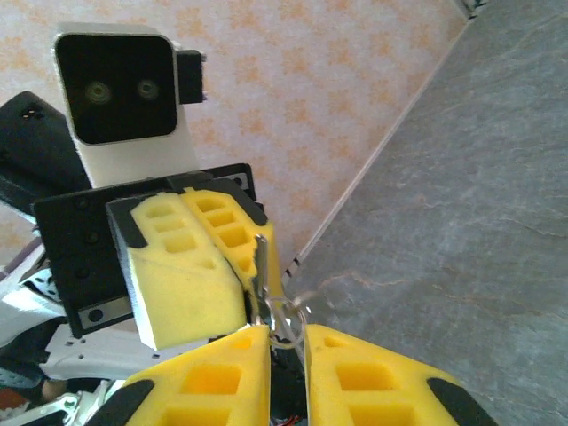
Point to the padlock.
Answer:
[284, 327]

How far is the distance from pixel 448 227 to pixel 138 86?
1.351 feet

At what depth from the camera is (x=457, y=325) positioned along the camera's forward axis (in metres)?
0.366

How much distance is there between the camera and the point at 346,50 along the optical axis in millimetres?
688

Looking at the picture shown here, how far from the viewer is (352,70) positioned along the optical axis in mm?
704

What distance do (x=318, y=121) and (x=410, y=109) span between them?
0.592 ft

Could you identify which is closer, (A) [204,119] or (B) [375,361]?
(B) [375,361]

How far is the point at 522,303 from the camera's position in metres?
0.327

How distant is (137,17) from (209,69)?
138 mm

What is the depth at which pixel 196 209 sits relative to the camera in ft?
0.426

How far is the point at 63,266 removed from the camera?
0.140 m

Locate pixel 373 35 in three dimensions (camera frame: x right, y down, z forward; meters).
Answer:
(0.172, -0.352, 0.693)

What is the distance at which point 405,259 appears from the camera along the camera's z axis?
47.4 cm

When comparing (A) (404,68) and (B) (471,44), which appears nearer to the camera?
(B) (471,44)

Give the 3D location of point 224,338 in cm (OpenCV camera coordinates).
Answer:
(-1.4, 3.0, 8.0)

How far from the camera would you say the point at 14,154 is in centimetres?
20.4

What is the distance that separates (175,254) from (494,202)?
413 mm

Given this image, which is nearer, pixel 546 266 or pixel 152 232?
pixel 152 232
